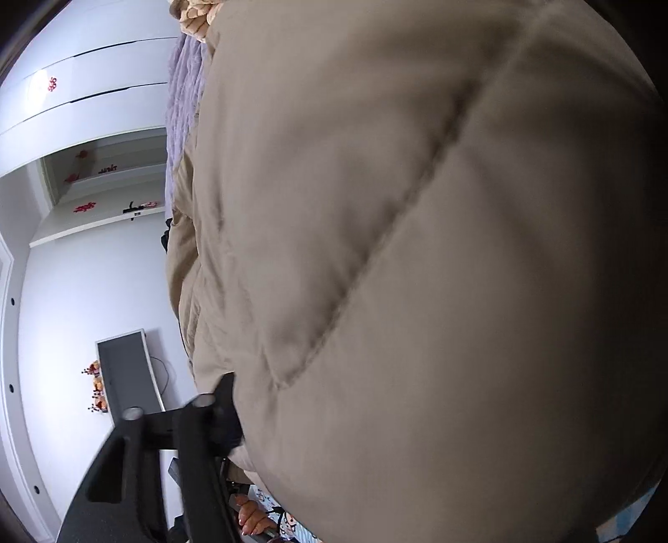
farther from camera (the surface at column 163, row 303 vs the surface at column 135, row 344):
The surface at column 163, row 303
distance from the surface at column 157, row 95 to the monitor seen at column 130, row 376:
2.06 m
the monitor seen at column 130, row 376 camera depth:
1.30 m
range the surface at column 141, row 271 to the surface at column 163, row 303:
0.38 m
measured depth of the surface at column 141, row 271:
1.78 m
